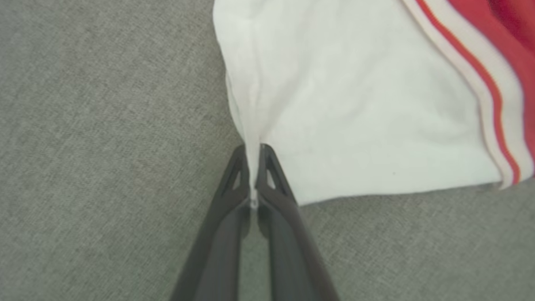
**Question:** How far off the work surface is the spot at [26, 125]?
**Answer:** 0.0 cm.

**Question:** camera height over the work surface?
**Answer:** 12.4 cm.

